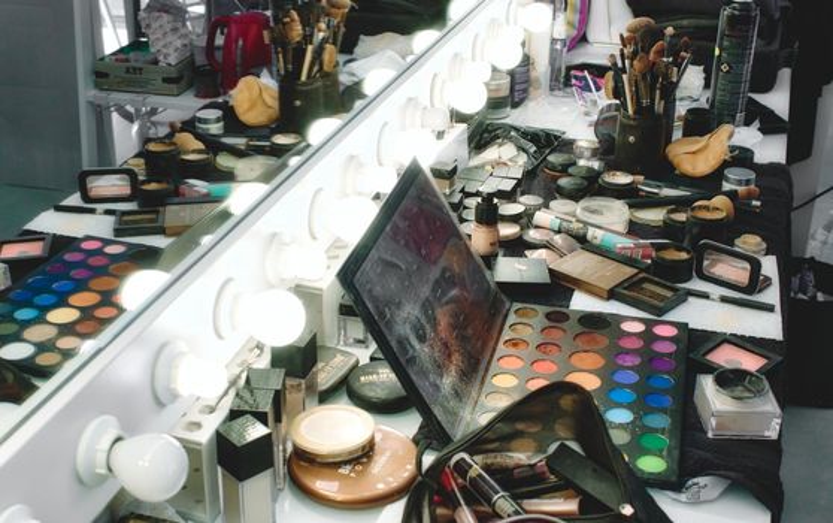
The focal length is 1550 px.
<question>So how far is the round powder container at (x=360, y=474) from the eyeliner pencil at (x=730, y=299)?
A. 0.12 meters B. 0.06 meters C. 0.23 meters D. 0.46 meters</question>
<answer>D</answer>
<question>Set the gripper width for the round powder container at (x=360, y=474): how wide is it?
A. 0.10 meters B. 0.46 meters C. 0.21 meters D. 1.01 meters</question>
<answer>A</answer>
<question>how far away is the round powder container at (x=360, y=474) from the camera in this shot
A. 1.26 meters B. 0.87 meters</question>
<answer>A</answer>
<question>Out of the eyeliner pencil at (x=730, y=299) and the lip gloss tube at (x=484, y=486), which is closer in?
A. the lip gloss tube B. the eyeliner pencil</question>
<answer>A</answer>
